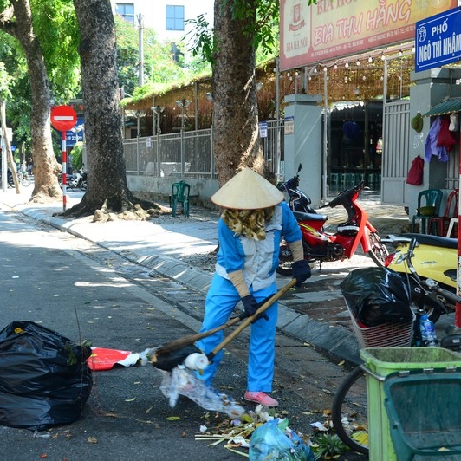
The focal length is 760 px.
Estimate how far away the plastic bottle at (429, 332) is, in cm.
480.5
